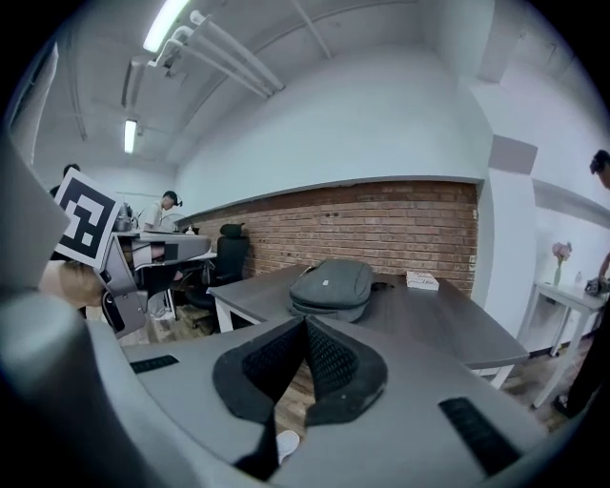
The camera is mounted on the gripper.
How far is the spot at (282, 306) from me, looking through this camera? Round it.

Around 53 centimeters.

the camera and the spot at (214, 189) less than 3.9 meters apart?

Yes.

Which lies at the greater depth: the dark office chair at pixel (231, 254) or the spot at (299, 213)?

The dark office chair at pixel (231, 254).

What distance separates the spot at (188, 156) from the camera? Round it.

Around 271 centimeters.

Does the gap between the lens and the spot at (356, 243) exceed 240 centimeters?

No.

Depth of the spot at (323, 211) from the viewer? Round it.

Around 118 centimeters.

